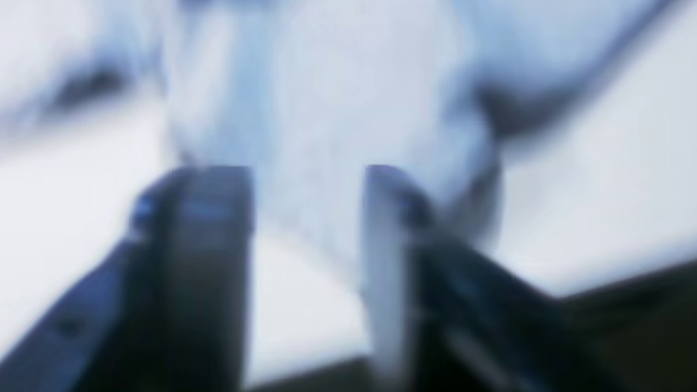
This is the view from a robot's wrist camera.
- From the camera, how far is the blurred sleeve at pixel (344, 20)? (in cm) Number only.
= 28.8
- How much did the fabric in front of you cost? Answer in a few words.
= Can't tell from the photo.
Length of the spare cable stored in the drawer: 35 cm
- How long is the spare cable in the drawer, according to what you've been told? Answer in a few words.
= 35 cm
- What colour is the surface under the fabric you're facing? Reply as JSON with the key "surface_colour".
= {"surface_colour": "white"}
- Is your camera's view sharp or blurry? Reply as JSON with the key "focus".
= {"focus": "blurry"}
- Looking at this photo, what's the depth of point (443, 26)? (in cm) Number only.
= 27.3
